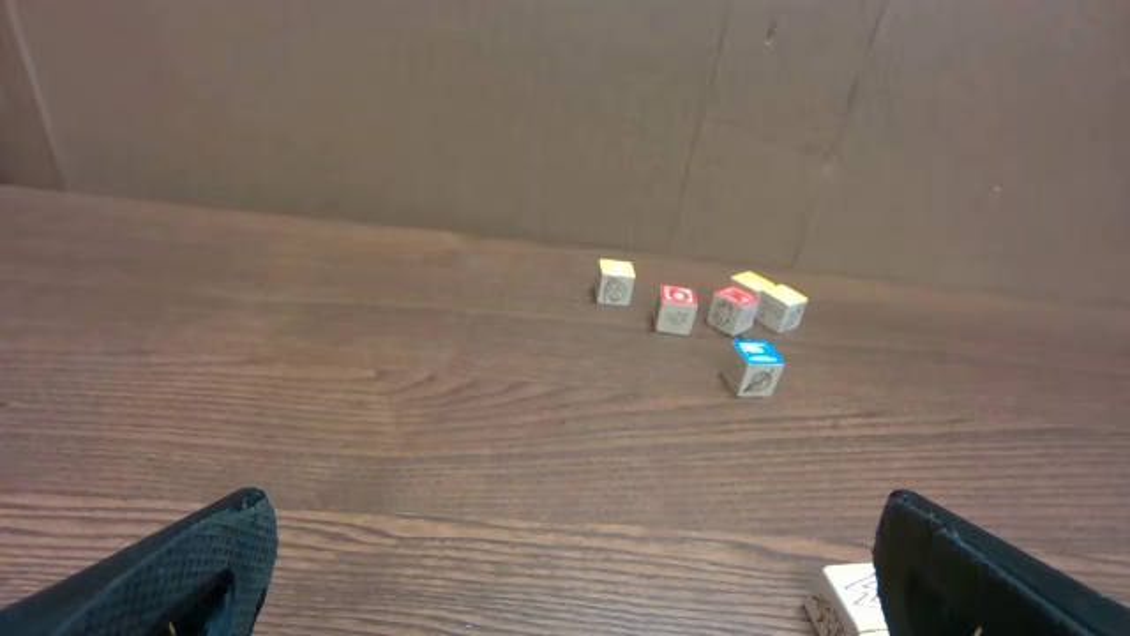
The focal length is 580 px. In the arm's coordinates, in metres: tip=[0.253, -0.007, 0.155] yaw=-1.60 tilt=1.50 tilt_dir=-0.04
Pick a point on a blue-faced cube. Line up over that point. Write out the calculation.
Blue-faced cube: pixel (754, 370)
Going straight down, the gripper lands: below the picture
Offset right in the picture ≈ 0.156 m
Offset up in the picture ≈ 0.270 m
Picture right, in the arm's axes = (cos(yaw), sin(yaw)) = (cos(-1.60), sin(-1.60)) = (-0.029, -1.000)
Picture up, in the arm's axes = (-sin(yaw), cos(yaw)) = (1.000, -0.029)
Move = offset right × picture right + offset up × picture up = 0.156 × (-0.029, -1.000) + 0.270 × (1.000, -0.029) = (0.265, -0.164) m
Goal = tip + move = (0.253, -0.007) + (0.265, -0.164) = (0.518, -0.171) m
Length of the move = √(0.265² + (-0.164)²) = 0.312 m
Lined up before the move (within 0.02 m)? 0.312 ≥ 0.02, so no
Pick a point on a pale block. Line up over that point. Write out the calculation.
Pale block: pixel (677, 297)
Going straight down, the gripper lands: below the picture
Offset right in the picture ≈ 0.114 m
Offset up in the picture ≈ 0.356 m
Picture right, in the arm's axes = (cos(yaw), sin(yaw)) = (cos(-1.60), sin(-1.60)) = (-0.029, -1.000)
Picture up, in the arm's axes = (-sin(yaw), cos(yaw)) = (1.000, -0.029)
Move = offset right × picture right + offset up × picture up = 0.114 × (-0.029, -1.000) + 0.356 × (1.000, -0.029) = (0.353, -0.124) m
Goal = tip + move = (0.253, -0.007) + (0.353, -0.124) = (0.606, -0.131) m
Length of the move = √(0.353² + (-0.124)²) = 0.374 m
Lined up before the move (within 0.02 m)? 0.374 ≥ 0.02, so no
